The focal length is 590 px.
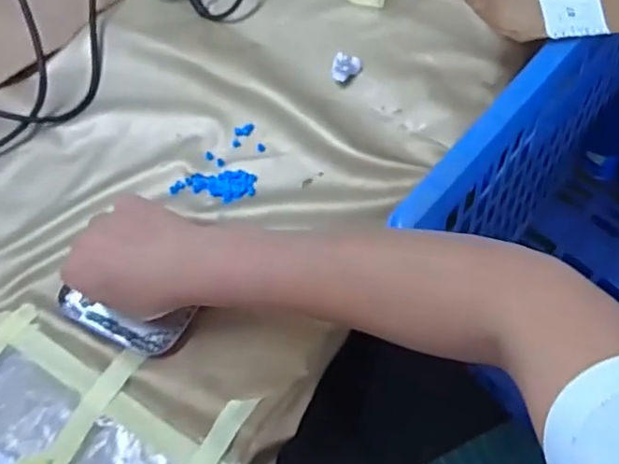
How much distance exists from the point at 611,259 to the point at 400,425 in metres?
0.50

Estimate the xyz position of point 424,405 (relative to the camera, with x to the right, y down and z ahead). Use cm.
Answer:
(10.4, 14.8, 52.3)

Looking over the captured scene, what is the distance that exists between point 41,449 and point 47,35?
1.210ft

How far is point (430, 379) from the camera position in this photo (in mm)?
525

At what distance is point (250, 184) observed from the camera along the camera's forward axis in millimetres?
546

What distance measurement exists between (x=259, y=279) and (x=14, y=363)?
206 mm

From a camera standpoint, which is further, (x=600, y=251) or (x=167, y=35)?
(x=600, y=251)

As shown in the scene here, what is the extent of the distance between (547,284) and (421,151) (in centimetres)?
24.6

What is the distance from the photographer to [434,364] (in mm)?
525

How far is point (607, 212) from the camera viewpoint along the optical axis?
845mm

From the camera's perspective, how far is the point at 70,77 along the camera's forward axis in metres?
0.61

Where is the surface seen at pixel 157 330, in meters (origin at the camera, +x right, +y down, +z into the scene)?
(-0.111, 0.073, 0.507)

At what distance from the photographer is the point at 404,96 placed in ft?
1.85

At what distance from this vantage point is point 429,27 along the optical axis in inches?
23.30

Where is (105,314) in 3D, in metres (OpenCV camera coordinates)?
(-0.153, 0.061, 0.523)

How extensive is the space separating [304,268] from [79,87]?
0.34 metres

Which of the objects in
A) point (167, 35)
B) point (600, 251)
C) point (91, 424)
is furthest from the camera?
point (600, 251)

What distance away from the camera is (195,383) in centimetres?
47.8

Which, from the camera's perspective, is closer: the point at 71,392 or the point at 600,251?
the point at 71,392

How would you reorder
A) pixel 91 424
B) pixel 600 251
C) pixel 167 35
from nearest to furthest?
pixel 91 424 → pixel 167 35 → pixel 600 251

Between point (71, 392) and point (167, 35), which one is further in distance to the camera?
point (167, 35)

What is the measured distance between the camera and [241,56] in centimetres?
60.0

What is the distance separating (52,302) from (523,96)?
421 mm
